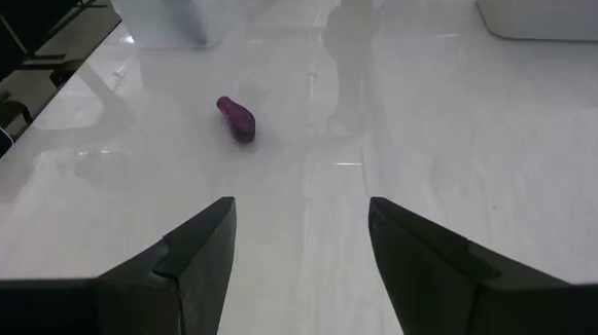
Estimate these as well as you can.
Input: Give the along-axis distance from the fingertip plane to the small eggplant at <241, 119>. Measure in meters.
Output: 0.178 meters
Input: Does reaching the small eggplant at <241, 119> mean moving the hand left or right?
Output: left
